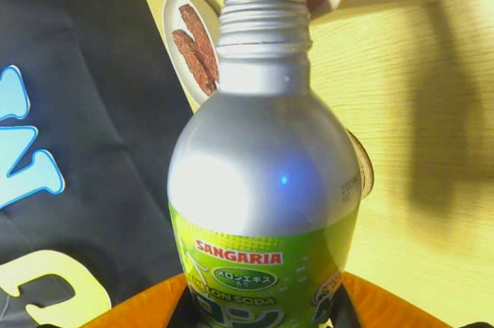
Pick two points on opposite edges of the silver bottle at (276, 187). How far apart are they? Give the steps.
Physical span: about 5.8 cm
Edge pixels: (172, 154), (357, 213)
Span in the image = sqrt((357 - 172)^2 + (213 - 154)^2) = 194 px
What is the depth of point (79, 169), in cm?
57.1
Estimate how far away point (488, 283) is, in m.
0.20
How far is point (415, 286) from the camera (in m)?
0.29
